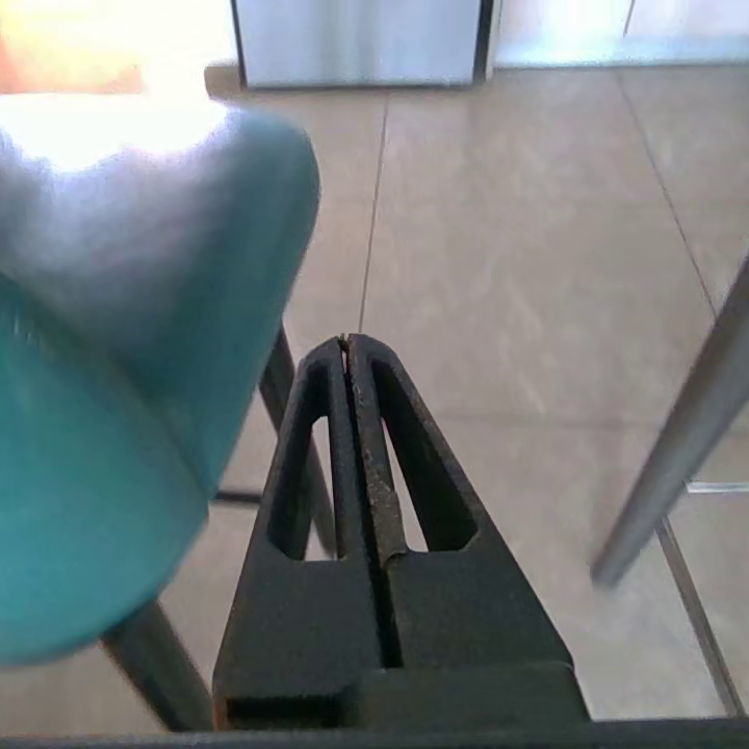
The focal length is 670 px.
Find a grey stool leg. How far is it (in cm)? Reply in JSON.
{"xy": [145, 646], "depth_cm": 37.8}
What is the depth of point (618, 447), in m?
0.975
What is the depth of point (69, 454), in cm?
20.7
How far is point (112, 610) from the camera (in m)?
0.292
